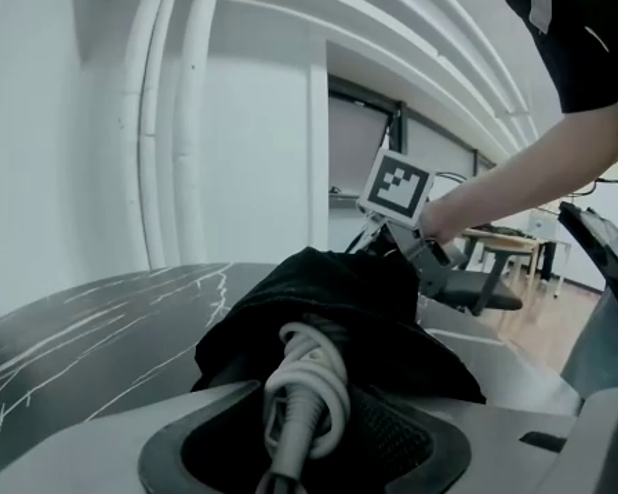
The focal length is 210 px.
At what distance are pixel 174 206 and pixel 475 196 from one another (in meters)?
0.715

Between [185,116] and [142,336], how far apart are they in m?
0.655

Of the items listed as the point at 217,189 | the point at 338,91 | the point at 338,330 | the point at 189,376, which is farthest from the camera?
the point at 338,91

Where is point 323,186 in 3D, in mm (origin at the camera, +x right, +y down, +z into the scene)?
(73, -301, 1043)

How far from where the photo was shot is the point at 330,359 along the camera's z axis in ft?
0.287

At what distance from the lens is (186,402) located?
56mm

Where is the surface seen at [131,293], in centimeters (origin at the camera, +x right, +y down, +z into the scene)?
(-29.8, 6.8, 27.9)

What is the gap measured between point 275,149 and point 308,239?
1.478 feet

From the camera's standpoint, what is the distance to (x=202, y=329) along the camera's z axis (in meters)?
0.193

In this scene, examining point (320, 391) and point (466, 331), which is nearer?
point (320, 391)

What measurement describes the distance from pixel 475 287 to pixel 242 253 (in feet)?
3.924

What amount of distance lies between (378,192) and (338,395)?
0.628 ft

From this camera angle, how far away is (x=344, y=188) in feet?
5.911

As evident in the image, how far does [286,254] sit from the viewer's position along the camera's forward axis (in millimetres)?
1009

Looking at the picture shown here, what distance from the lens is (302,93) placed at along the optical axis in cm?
92.0

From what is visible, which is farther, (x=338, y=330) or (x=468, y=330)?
(x=468, y=330)

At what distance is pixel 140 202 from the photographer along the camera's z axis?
0.528 m

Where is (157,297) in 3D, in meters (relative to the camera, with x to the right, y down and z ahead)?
(-0.230, 0.070, 0.267)

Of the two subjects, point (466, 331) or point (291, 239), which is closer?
point (466, 331)

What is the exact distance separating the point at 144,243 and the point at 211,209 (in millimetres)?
306

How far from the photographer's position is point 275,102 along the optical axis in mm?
868

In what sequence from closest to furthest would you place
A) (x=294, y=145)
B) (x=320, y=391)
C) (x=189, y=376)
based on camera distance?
(x=320, y=391)
(x=189, y=376)
(x=294, y=145)

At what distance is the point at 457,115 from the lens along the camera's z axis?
183.1 cm
